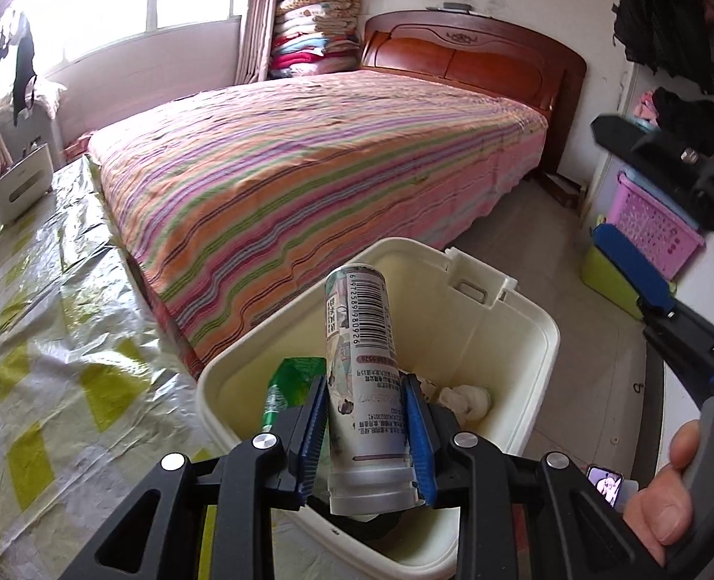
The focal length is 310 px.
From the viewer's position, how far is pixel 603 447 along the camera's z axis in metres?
0.54

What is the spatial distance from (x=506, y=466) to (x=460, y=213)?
859mm

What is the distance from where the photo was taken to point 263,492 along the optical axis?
0.204 feet

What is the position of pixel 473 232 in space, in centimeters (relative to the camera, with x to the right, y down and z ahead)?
(47.3, -23.9, 117.5)

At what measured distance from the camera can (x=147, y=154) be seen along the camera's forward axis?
476mm

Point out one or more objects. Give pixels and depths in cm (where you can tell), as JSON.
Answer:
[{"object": "white box", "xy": [18, 184]}, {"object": "striped cover", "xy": [340, 165], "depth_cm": 43.0}, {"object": "white cylindrical bottle", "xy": [359, 326], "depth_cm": 12.1}, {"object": "green packet", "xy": [284, 385], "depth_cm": 16.7}, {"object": "pink basket", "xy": [651, 214]}, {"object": "shiny yellow-patterned sheet", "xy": [37, 340]}]

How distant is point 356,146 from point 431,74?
1.84m

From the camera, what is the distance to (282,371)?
0.17 metres

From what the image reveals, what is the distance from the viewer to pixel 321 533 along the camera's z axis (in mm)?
99

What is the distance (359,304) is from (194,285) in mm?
233

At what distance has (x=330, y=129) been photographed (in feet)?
1.73

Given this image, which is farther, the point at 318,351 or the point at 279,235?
the point at 279,235

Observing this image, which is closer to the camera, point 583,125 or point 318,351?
point 318,351

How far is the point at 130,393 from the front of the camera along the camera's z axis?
14.6 centimetres

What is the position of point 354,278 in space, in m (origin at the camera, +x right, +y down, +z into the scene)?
(-0.001, -0.005, 0.133)

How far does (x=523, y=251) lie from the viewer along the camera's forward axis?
3.722ft

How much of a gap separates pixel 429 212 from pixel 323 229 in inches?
13.32

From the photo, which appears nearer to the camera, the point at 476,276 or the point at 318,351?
the point at 318,351
